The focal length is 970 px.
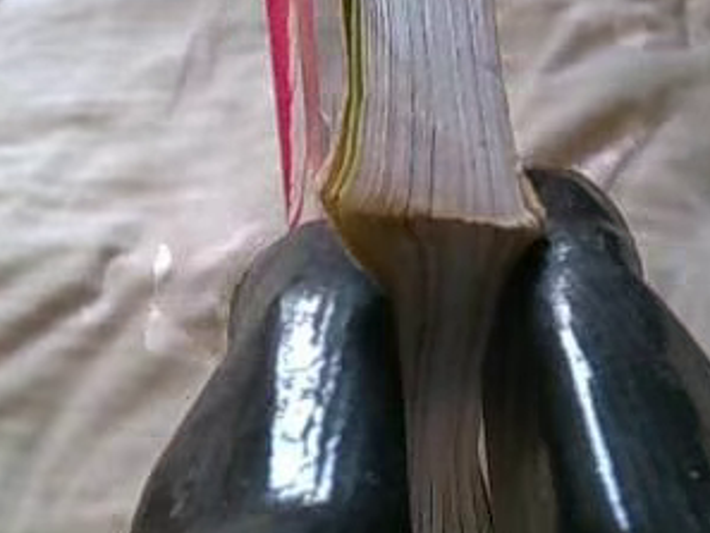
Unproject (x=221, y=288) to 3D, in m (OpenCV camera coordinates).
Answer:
(-0.060, 0.010, 0.425)

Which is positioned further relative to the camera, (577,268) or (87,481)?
(87,481)

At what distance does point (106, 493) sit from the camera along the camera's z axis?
378 millimetres

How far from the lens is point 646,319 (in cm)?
6.6

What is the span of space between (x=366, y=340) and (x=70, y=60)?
1.718ft

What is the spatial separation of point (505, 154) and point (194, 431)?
0.032 metres

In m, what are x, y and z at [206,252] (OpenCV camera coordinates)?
(-0.068, -0.006, 0.440)

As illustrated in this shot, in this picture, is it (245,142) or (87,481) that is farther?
(245,142)

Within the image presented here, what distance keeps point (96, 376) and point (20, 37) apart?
0.831 feet

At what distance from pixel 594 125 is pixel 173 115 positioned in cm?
21.4

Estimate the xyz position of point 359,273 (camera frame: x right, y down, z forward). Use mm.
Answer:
(0, 1, 70)

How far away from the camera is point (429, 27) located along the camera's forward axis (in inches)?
3.07

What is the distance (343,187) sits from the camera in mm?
72

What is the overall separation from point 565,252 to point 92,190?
43.5 cm

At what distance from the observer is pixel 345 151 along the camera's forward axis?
7.3 centimetres

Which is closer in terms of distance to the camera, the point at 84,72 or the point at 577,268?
the point at 577,268

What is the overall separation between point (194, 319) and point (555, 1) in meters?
0.259

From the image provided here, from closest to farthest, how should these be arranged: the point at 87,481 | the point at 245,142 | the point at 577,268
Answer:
the point at 577,268 < the point at 87,481 < the point at 245,142

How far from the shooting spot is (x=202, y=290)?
0.427m

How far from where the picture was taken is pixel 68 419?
40.1cm

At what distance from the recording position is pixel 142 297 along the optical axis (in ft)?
1.414

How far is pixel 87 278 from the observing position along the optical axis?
1.454 ft

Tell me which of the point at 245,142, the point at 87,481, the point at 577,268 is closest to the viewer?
the point at 577,268
